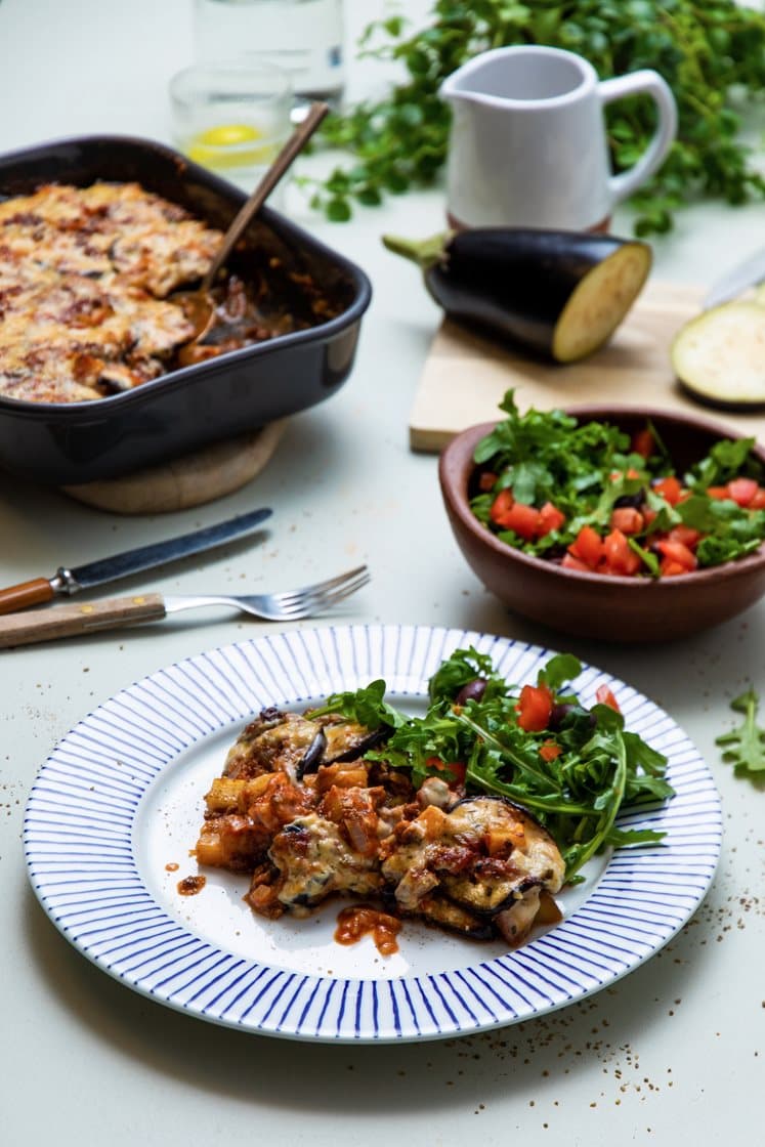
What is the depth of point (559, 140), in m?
1.285
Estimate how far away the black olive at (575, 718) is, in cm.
92.7
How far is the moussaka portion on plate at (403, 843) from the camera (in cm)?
86.7
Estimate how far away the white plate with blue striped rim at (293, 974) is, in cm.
87.3
